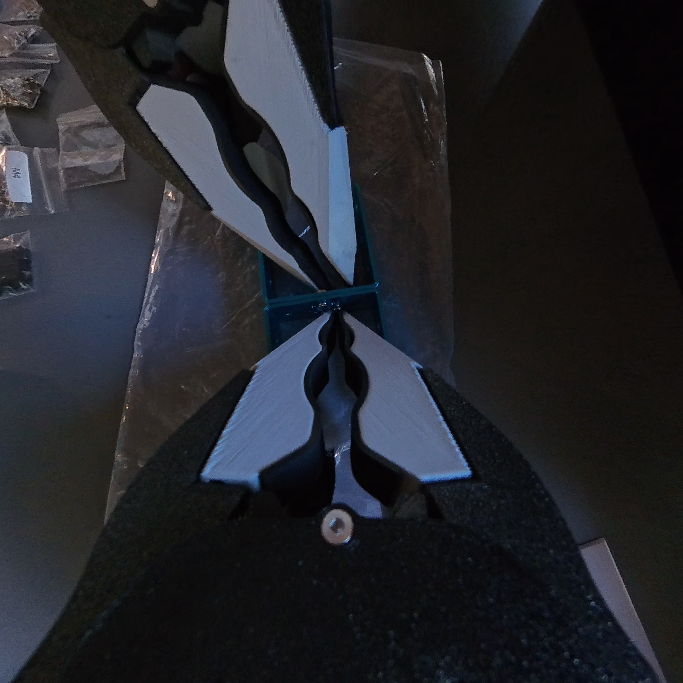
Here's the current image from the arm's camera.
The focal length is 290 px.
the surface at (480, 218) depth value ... 17.2 cm
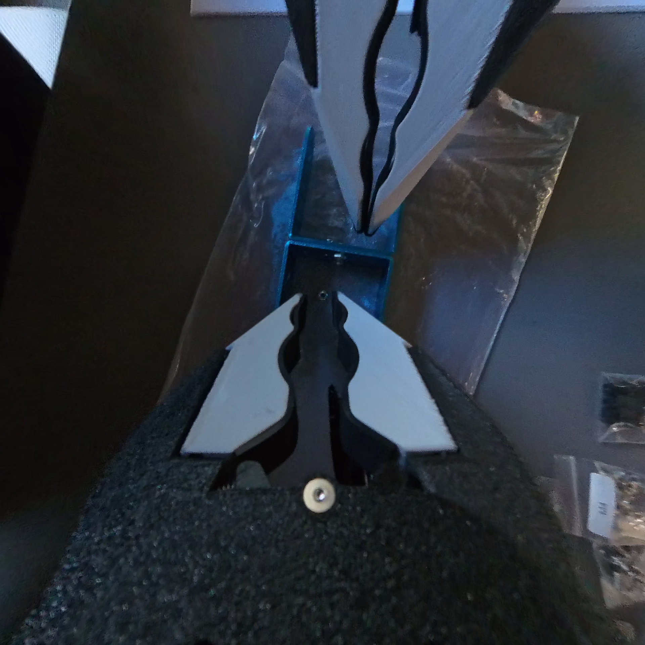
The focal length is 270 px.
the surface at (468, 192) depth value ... 16.1 cm
